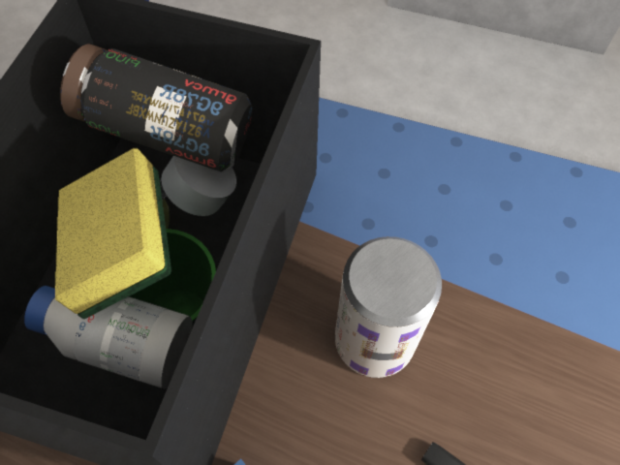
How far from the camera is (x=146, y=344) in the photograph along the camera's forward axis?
1.274 ft

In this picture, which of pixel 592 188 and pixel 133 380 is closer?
pixel 133 380

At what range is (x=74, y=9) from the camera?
48.9 centimetres

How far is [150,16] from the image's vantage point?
0.48 metres

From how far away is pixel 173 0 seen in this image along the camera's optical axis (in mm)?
1808

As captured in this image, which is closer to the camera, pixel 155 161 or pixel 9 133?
pixel 9 133

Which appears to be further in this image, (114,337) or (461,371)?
(461,371)

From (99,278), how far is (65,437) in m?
0.10

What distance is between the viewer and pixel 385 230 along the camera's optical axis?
1.906 ft

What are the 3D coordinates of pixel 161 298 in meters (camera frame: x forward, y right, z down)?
(0.535, -0.125, 0.056)

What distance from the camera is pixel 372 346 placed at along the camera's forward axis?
1.463ft

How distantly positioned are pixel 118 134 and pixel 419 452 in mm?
327

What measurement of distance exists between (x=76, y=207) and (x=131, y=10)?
16.6cm

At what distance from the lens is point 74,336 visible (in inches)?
15.47

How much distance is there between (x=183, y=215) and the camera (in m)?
0.58

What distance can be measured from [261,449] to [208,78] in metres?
0.30

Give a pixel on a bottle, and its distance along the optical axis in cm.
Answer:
[114, 335], 39.0 cm

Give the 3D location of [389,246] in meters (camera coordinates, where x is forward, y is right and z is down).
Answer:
(0.432, 0.054, 0.010)

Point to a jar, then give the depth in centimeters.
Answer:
(156, 107), 44.0 centimeters
